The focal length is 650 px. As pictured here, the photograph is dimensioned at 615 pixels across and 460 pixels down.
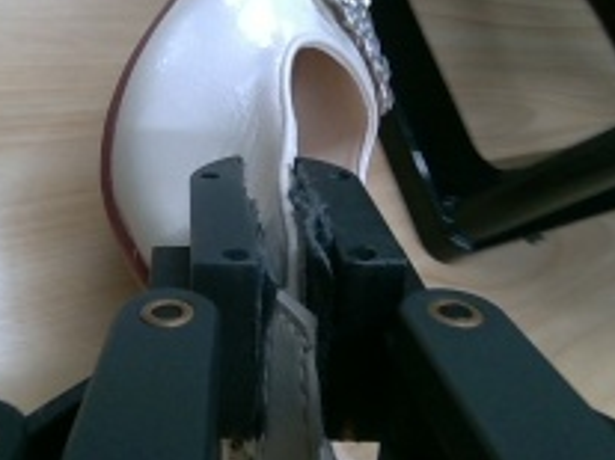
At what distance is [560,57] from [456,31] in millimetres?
83

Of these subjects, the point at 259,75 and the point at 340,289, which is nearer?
the point at 340,289

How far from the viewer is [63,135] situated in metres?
0.174

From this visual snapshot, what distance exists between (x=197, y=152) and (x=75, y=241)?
0.224ft

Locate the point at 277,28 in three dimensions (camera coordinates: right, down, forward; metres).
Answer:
(-0.006, -0.040, 0.127)

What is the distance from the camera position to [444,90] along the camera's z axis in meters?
0.268

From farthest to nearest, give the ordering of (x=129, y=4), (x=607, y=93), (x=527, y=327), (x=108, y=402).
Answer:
(x=607, y=93) → (x=527, y=327) → (x=129, y=4) → (x=108, y=402)

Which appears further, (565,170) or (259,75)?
(565,170)

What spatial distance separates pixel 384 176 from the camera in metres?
0.249

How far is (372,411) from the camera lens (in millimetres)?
91

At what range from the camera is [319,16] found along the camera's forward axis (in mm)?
140

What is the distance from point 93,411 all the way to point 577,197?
19.0 centimetres

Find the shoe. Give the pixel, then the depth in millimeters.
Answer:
[230, 102], 118 millimeters

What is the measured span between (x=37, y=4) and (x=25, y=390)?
0.113 m

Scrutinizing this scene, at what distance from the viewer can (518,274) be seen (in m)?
0.277

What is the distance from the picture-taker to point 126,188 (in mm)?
120

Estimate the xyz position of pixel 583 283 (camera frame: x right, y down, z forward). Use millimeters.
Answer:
(118, 23, 304)

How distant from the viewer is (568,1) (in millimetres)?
398
